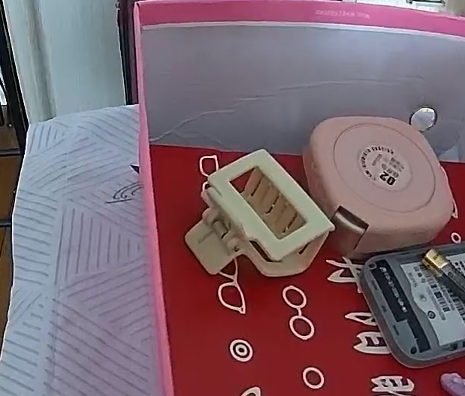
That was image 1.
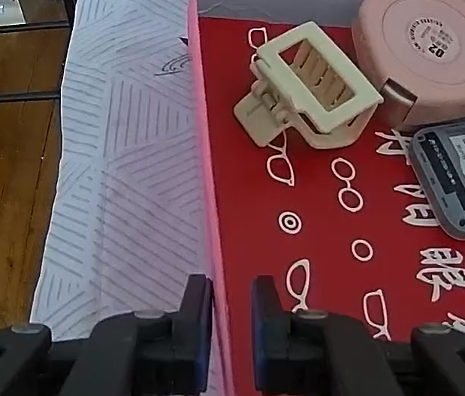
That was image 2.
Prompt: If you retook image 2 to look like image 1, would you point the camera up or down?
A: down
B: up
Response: B

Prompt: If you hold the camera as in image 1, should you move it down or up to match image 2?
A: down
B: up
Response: A

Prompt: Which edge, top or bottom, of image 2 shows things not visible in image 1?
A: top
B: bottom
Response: B

